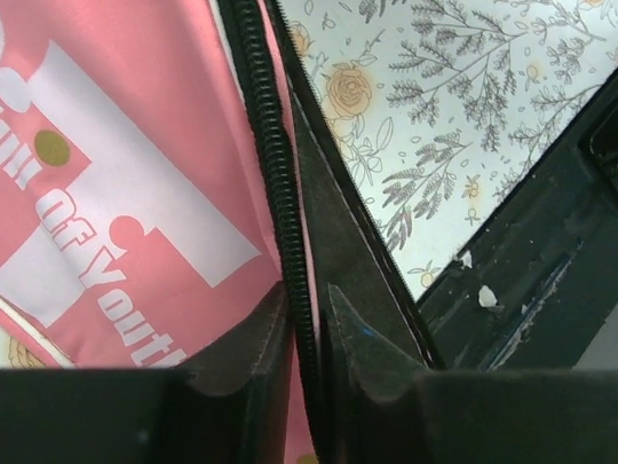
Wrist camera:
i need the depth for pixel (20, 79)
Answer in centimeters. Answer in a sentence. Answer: The z-distance from the camera to pixel (20, 79) is 18.2 centimeters.
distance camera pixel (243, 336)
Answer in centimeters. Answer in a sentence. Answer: The distance from the camera to pixel (243, 336) is 9.8 centimeters.
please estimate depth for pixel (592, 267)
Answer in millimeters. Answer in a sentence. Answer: Seen from the camera, pixel (592, 267) lies at a depth of 310 millimeters.
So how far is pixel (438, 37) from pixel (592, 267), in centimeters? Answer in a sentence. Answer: Pixel (438, 37) and pixel (592, 267) are 19.0 centimeters apart.
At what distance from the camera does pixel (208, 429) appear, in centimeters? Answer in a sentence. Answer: The distance from the camera to pixel (208, 429) is 4.6 centimeters.
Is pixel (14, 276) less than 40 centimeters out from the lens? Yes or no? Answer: yes
